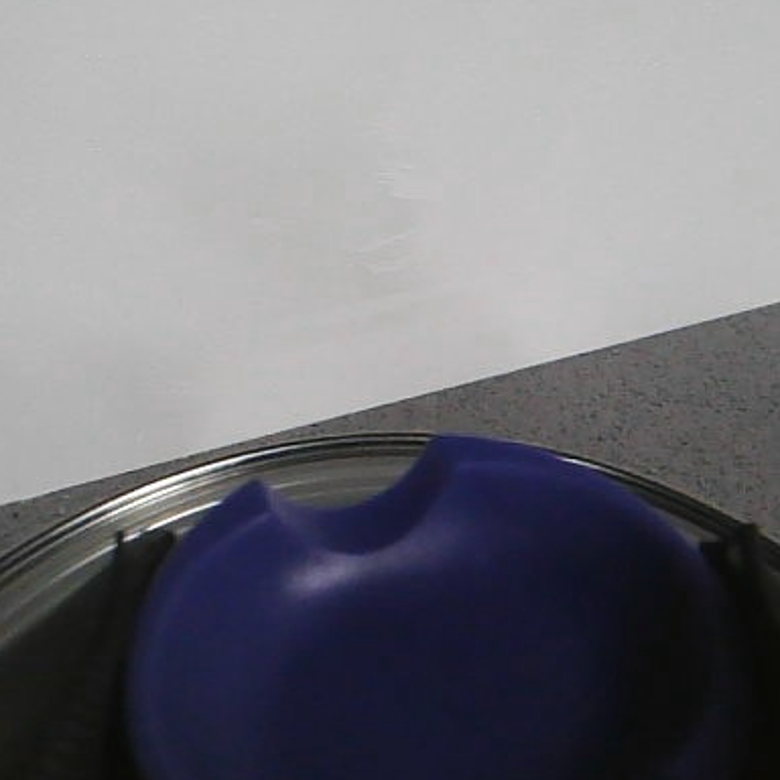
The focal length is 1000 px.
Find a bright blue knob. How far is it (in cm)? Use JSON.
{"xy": [480, 657], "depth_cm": 9.9}
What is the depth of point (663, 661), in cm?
9.7
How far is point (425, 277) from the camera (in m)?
0.424
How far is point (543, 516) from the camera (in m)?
0.106
